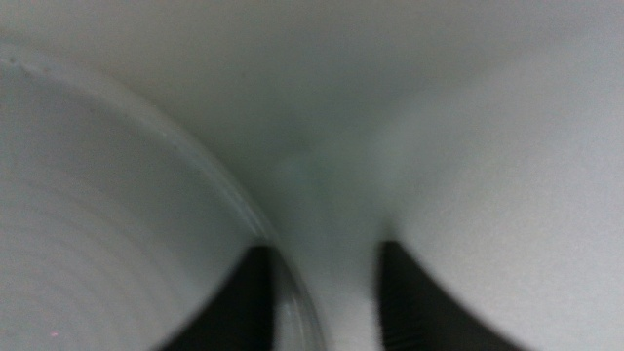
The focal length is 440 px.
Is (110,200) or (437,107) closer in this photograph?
(437,107)

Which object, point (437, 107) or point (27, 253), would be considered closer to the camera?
point (437, 107)

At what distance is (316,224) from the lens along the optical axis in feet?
0.386

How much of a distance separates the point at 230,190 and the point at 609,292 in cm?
11.0

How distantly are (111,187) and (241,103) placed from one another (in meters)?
0.065

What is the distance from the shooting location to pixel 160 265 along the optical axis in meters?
0.156

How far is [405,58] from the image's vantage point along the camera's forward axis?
0.110m

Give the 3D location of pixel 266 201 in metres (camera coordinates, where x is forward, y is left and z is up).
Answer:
(0.121, 0.011, -0.006)

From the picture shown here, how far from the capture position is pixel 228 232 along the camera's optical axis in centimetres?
13.8

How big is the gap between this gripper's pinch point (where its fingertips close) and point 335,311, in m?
0.010

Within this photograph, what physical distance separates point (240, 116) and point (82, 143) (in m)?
0.065

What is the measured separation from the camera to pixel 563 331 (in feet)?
0.411

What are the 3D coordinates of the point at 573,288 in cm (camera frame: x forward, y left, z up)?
(12.2, -7.4, -3.0)

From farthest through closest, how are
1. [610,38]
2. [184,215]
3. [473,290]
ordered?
[184,215] > [473,290] > [610,38]

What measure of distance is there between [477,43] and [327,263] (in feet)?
0.224

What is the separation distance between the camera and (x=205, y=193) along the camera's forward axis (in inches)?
5.51

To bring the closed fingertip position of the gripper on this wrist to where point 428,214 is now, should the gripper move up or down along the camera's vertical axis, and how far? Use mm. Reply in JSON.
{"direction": "up", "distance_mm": 22}

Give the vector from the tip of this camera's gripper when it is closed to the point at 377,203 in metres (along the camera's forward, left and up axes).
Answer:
(0.000, -0.012, 0.025)

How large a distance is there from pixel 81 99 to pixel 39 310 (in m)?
0.085

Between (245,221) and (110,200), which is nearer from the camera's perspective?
(245,221)

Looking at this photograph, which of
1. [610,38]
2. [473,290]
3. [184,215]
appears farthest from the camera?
[184,215]

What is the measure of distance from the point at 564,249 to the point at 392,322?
0.050 m

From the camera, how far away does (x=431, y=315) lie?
9.0 cm

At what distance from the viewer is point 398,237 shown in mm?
122

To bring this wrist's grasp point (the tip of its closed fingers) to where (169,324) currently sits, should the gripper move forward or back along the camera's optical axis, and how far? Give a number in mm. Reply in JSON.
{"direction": "forward", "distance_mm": 39}

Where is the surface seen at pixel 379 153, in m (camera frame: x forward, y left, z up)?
(0.117, -0.020, 0.006)

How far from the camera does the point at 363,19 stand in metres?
0.109
